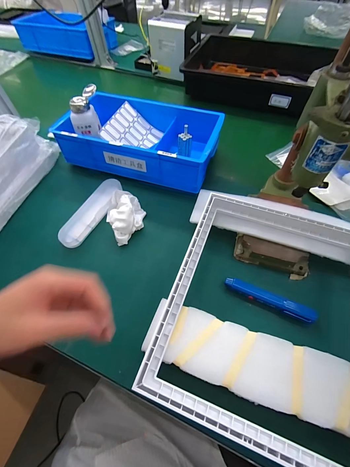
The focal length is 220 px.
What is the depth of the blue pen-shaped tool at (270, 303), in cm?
36.8
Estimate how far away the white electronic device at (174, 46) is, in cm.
71.2
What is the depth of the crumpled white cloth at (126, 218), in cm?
45.2
